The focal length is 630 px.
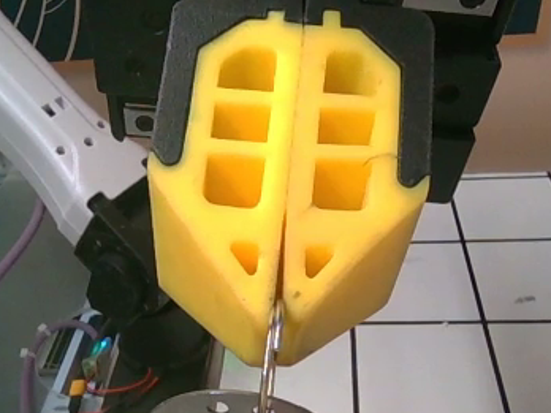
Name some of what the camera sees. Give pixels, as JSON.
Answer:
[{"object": "keyring", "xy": [271, 352]}]

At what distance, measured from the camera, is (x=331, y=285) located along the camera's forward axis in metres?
0.104

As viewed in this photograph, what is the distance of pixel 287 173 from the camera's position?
111 millimetres

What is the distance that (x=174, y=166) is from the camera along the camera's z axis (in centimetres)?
11.2

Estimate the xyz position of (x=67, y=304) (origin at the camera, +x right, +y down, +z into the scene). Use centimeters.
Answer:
(-18.2, 8.5, 53.2)

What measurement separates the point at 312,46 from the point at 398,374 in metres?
0.363

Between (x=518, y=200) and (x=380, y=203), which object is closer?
(x=380, y=203)

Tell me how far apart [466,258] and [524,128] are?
0.712 ft

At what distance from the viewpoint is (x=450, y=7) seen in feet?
0.511

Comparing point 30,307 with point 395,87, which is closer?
point 395,87

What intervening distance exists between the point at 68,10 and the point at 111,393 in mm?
426

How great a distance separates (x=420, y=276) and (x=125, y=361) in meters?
0.252

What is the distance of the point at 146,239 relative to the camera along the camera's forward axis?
37.3cm

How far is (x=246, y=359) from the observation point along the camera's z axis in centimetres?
11.1

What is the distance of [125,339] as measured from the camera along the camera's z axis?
1.385 ft

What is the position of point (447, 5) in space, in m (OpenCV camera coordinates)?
(0.040, -0.047, 0.156)

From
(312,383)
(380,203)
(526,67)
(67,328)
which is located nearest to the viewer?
(380,203)

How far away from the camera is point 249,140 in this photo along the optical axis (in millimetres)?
120
